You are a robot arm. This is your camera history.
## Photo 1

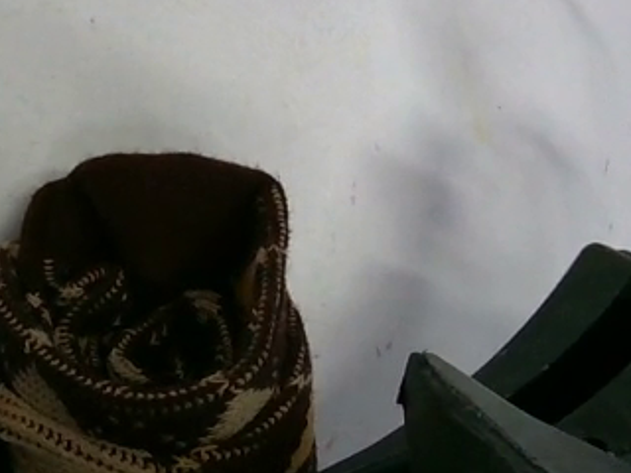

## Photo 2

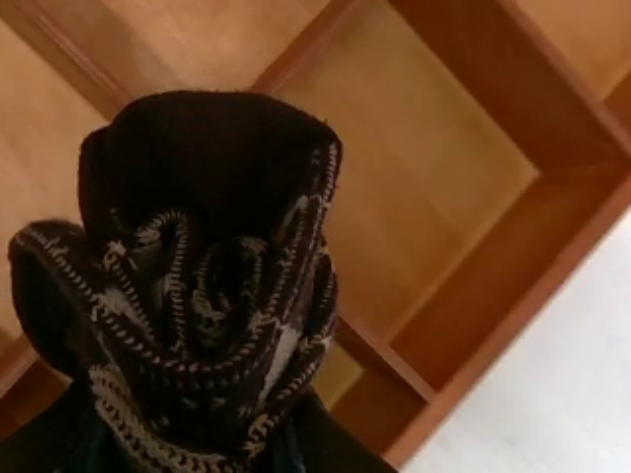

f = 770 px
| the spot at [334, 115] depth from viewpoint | 24 cm |
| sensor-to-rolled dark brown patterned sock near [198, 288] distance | 10 cm |
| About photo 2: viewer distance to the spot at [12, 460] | 8 cm |
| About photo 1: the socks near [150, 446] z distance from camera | 12 cm |
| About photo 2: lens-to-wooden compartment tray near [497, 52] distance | 22 cm |
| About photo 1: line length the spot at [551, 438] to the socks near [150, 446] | 6 cm |
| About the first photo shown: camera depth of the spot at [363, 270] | 25 cm |
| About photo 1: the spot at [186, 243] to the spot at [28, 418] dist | 4 cm |
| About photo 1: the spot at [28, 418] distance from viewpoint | 12 cm |
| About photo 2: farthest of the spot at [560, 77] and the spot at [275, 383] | the spot at [560, 77] |
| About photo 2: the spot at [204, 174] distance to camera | 11 cm |
